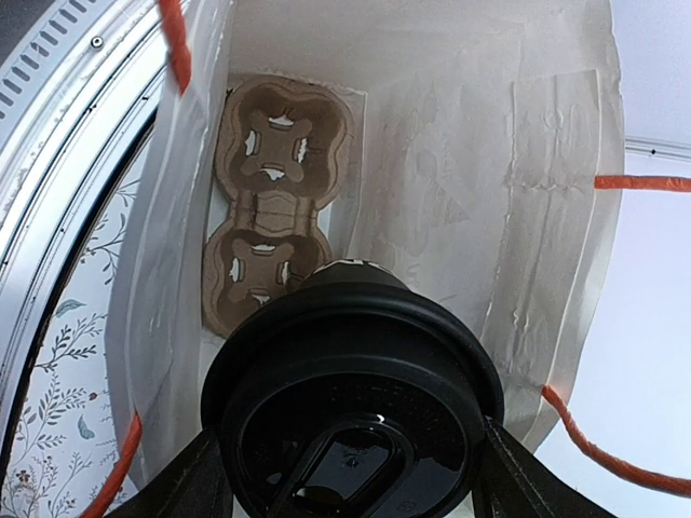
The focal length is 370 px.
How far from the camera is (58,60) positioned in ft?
0.61

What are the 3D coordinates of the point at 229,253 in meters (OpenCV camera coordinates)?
(-0.091, -0.003, 0.274)

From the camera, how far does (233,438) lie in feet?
0.27

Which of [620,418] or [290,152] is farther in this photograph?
[620,418]

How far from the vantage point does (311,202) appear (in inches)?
11.28

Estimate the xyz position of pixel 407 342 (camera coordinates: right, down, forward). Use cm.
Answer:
(1.4, 2.0, 8.2)

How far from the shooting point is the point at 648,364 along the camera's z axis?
51.7 cm

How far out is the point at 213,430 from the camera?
3.39 inches

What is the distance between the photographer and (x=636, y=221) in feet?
2.11

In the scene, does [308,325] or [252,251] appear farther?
[252,251]

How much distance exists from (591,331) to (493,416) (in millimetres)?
703

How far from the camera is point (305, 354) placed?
0.08 meters

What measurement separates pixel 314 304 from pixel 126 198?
0.24m

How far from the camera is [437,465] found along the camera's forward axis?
3.28 inches

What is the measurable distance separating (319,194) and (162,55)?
177mm

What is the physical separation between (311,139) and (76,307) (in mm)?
235

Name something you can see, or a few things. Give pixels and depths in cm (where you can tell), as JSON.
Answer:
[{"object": "takeout coffee", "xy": [351, 417], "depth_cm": 7.9}, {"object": "brown cardboard cup carrier", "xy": [270, 216], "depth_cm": 27.8}, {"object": "white paper bag", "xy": [432, 162]}]

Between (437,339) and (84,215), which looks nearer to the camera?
(437,339)
